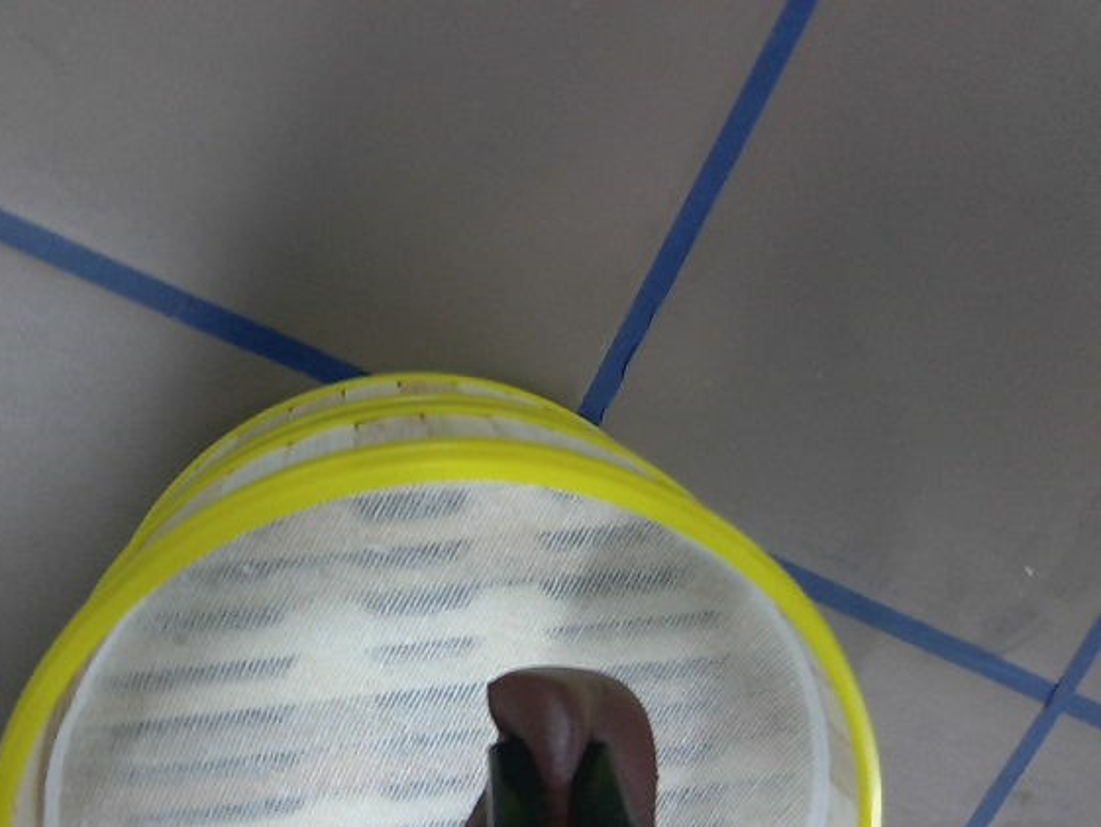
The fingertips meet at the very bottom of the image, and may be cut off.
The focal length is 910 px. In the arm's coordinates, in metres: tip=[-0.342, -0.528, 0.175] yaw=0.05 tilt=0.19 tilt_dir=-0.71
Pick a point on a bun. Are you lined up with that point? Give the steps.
Bun: at (576, 735)
Where the gripper would land: (479, 612)
Offset right in the image ≈ 0.003 m
Offset up in the image ≈ 0.016 m, ignoring height (the point only appears below the landing spot because of the viewpoint)
Image right, in the arm's axes = (cos(yaw), sin(yaw)) = (cos(0.05), sin(0.05)) = (0.999, 0.050)
Image up, in the arm's axes = (-sin(yaw), cos(yaw)) = (-0.050, 0.999)
Move = offset right × image right + offset up × image up = 0.003 × (0.999, 0.050) + 0.016 × (-0.050, 0.999) = (0.002, 0.016) m
Goal = tip + move = (-0.342, -0.528) + (0.002, 0.016) = (-0.340, -0.512) m
Length of the move = √(0.002² + 0.016²) = 0.016 m
Lined up (within 0.02 m)? 0.016 < 0.02, so yes
